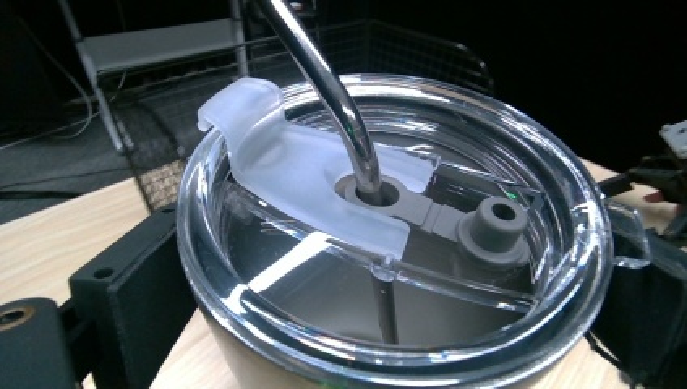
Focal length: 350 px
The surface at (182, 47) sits 187.4 cm from the camera.
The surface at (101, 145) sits 160.6 cm from the camera.
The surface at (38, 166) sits 146.7 cm from the camera.
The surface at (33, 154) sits 152.3 cm from the camera.
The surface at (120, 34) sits 166.4 cm from the camera.
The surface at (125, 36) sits 168.0 cm from the camera.
